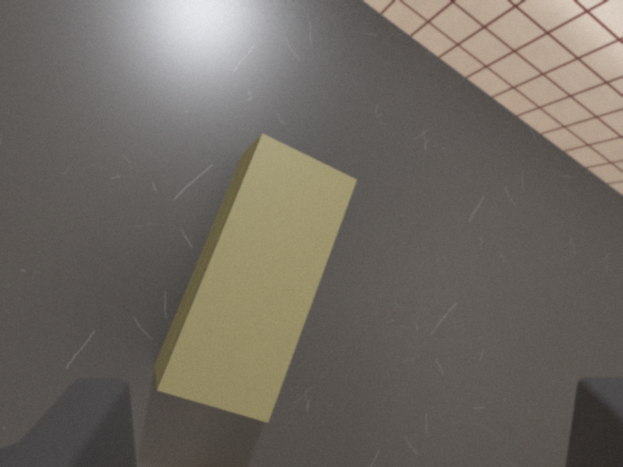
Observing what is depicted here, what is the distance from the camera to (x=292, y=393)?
0.836ft

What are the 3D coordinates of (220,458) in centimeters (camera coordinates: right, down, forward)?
(-4.7, 11.6, 24.1)

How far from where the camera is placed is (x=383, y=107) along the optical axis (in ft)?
0.92

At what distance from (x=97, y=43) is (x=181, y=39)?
40 mm

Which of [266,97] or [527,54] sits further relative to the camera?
[527,54]

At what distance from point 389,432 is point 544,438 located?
0.12m

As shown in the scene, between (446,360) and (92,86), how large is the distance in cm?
24.9

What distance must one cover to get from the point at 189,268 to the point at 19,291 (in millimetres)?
76

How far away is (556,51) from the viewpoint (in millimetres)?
450

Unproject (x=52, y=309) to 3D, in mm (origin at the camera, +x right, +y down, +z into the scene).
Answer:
(-120, 35, 218)

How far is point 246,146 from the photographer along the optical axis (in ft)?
0.83

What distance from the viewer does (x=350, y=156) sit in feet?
0.90

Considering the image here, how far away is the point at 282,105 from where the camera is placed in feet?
0.85

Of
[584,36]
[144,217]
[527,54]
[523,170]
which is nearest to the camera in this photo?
[144,217]

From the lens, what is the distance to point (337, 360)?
265 millimetres

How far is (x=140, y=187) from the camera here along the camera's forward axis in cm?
23.3

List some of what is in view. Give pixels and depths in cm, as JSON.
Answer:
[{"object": "block", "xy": [254, 281], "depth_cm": 20.4}]

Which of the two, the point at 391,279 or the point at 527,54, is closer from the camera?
the point at 391,279
